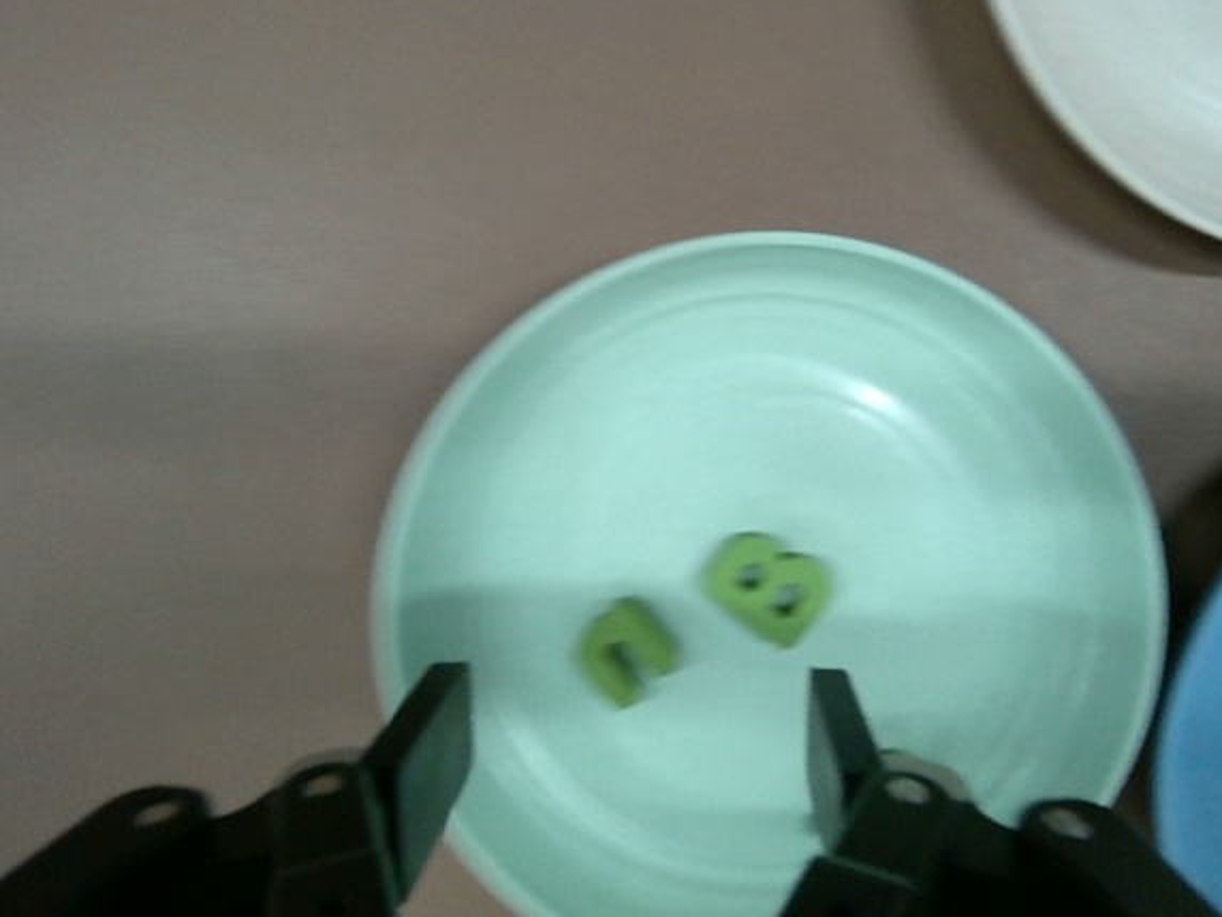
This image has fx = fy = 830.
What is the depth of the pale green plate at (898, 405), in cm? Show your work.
True size ≈ 19.8 cm
Edge pixels: (379, 694), (1127, 444)
Size in the image = √((1127 − 379)² + (694 − 444)²) = 789 px
Depth = focal length × true size / size in the image = 830 × 19.8 / 789 = 20.8 cm
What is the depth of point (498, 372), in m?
0.205
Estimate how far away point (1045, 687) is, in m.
0.225
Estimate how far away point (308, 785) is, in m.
0.111
